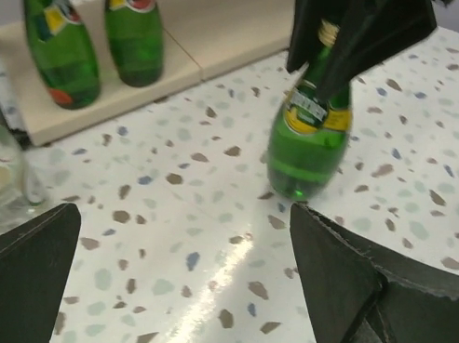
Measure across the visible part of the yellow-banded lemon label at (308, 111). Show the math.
Physical size ≈ 4.5 cm
Edge pixels: (288, 96), (335, 131)
Apparent size = √((335 - 288)² + (131 - 96)²) = 59 px
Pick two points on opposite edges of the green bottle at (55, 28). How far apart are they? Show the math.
Physical size ≈ 5.7 cm
Edge pixels: (27, 39), (80, 20)
Apparent size = √((80 - 27)² + (39 - 20)²) = 56 px
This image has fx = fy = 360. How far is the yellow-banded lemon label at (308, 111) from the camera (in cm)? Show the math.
Distance = focal length × physical size / apparent size = 360 × 4.5 / 59 = 27.5 cm
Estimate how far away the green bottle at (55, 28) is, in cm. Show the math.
Distance = focal length × physical size / apparent size = 360 × 5.7 / 56 = 36.6 cm
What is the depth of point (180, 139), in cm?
44.2
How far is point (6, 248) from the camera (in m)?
0.10
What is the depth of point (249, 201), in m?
0.39
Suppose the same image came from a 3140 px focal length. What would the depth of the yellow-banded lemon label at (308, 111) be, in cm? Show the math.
Distance = focal length × physical size / apparent size = 3140 × 4.5 / 59 = 239.5 cm
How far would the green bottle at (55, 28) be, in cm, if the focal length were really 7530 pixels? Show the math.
Distance = focal length × physical size / apparent size = 7530 × 5.7 / 56 = 766.4 cm
